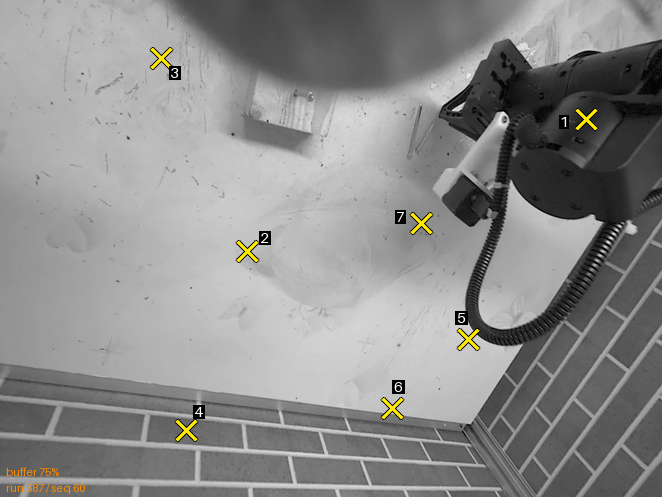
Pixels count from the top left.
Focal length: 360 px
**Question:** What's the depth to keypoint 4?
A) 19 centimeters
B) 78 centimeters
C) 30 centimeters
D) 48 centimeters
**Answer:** D

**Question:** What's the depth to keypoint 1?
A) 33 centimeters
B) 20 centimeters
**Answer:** B

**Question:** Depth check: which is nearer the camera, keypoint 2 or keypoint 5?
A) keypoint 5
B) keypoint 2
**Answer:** B

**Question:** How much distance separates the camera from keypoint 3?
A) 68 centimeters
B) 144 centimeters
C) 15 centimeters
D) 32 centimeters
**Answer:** D

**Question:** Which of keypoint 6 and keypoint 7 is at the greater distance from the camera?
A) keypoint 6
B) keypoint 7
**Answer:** A

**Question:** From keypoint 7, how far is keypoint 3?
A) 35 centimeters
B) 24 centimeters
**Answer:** A

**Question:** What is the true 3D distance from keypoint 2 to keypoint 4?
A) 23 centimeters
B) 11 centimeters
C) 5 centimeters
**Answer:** A

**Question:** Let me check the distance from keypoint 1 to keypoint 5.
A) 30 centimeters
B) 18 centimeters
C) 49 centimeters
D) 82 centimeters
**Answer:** C

